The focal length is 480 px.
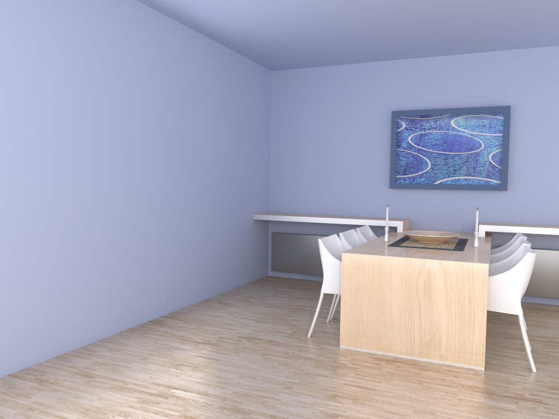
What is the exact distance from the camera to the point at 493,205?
17.4 ft

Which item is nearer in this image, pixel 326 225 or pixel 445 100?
pixel 445 100

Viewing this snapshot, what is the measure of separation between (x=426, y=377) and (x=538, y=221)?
9.47 feet

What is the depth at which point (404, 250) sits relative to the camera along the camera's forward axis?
3.77m

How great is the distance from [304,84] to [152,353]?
3.95 m

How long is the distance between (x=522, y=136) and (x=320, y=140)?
2.28m

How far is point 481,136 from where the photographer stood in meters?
5.26

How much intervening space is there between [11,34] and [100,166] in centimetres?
106

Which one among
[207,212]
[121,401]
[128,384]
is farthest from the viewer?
[207,212]

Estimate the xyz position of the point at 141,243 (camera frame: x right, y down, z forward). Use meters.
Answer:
(-1.18, 0.29, 4.11)

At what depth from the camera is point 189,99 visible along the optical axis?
4669 millimetres

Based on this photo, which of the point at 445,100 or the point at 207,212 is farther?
the point at 445,100

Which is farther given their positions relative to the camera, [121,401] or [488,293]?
[488,293]

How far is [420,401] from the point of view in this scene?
9.00 feet

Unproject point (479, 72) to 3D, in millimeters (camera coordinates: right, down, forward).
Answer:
(2194, -1500, 5310)

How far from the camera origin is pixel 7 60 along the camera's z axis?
2.94 metres

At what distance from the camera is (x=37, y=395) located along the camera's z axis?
8.99 ft

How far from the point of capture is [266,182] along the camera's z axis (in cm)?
631

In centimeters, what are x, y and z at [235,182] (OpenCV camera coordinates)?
(-50, -31, 556)

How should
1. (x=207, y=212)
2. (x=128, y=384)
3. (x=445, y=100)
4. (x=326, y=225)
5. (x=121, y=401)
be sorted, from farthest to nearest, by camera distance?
(x=326, y=225)
(x=445, y=100)
(x=207, y=212)
(x=128, y=384)
(x=121, y=401)

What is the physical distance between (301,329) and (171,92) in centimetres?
241

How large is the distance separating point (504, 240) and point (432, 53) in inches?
86.9

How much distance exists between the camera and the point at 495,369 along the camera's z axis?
3250mm
